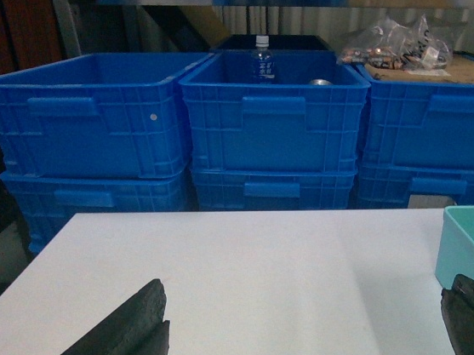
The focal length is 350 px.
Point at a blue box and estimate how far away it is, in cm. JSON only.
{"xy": [290, 124], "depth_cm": 58.9}
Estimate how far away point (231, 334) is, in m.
0.384
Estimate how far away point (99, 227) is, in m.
0.565
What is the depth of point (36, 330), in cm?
39.0
